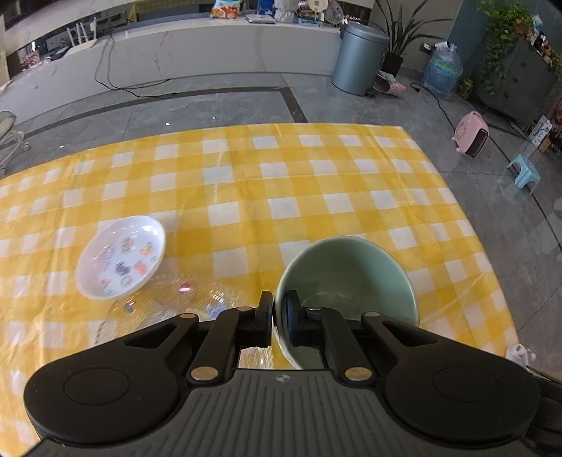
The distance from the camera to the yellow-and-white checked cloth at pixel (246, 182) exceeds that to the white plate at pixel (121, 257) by 0.076 m.
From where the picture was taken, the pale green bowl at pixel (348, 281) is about 0.188 m away.
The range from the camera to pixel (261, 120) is 1.033 m.
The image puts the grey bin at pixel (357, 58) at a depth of 1.117 m.
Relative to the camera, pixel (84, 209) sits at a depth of 0.249 m.
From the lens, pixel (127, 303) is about 0.206 m away.
